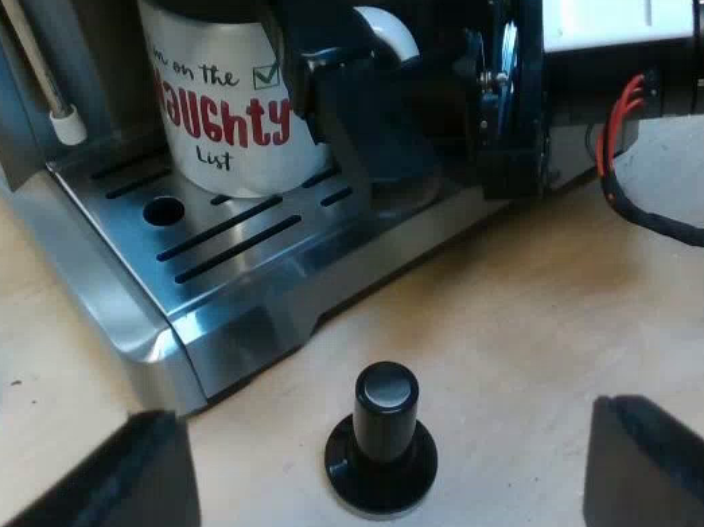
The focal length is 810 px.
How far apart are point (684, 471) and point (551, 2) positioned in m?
0.230

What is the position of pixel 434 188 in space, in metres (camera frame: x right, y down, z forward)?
(0.021, -0.019, 0.212)

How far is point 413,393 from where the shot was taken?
12.06 inches

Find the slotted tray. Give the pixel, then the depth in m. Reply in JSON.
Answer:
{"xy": [237, 242], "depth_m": 0.368}

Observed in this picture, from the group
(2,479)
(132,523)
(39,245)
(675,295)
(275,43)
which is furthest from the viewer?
(675,295)

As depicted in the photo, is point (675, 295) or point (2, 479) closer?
point (2, 479)

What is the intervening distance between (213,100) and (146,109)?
7.6 centimetres

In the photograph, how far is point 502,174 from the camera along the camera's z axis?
0.266 metres

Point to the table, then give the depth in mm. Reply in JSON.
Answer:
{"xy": [533, 316], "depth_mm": 414}

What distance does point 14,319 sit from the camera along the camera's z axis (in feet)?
1.333

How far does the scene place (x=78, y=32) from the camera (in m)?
0.354

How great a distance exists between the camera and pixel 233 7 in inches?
12.53

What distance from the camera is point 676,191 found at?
0.475 meters

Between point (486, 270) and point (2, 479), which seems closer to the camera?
point (2, 479)

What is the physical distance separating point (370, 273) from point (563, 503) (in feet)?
0.441

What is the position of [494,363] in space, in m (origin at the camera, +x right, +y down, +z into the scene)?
(0.069, 0.049, 0.395)

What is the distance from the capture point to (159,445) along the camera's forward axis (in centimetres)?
10.3

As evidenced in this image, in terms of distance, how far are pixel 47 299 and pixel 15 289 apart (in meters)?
0.018

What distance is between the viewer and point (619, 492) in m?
0.105

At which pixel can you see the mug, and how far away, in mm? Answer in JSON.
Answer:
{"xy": [230, 101], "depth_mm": 339}

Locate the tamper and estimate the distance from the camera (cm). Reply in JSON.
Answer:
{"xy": [381, 440], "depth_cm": 31.8}
